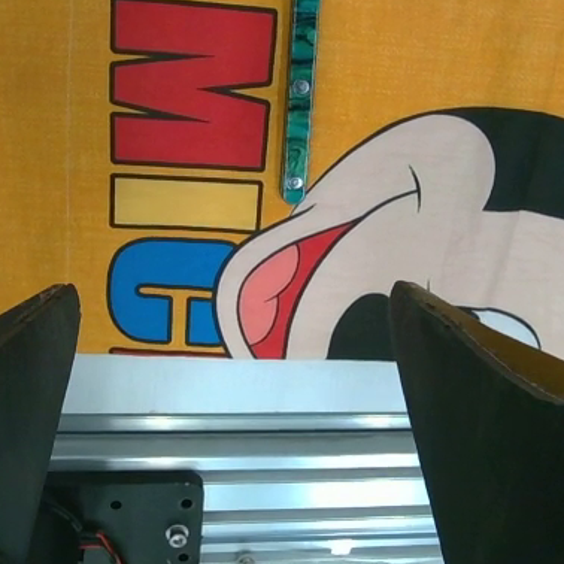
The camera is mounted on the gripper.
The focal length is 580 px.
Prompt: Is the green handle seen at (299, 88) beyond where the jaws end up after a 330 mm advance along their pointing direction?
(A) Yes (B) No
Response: B

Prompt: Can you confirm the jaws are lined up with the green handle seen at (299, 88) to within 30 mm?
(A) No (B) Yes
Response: A

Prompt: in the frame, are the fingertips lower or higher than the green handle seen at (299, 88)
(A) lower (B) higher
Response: A

